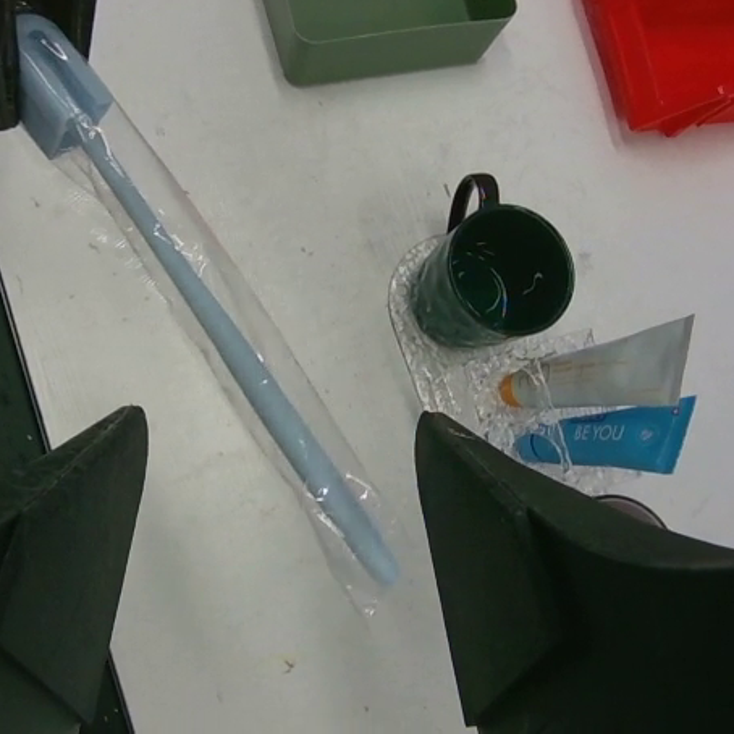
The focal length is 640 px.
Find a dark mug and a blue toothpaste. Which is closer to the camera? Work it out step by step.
Dark mug: pixel (493, 285), depth ≈ 48.8 cm
Blue toothpaste: pixel (634, 438), depth ≈ 35.6 cm
Depths: 35.6 < 48.8
Closer: blue toothpaste
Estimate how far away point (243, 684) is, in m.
0.418
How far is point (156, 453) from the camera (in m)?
0.438
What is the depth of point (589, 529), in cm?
7.8
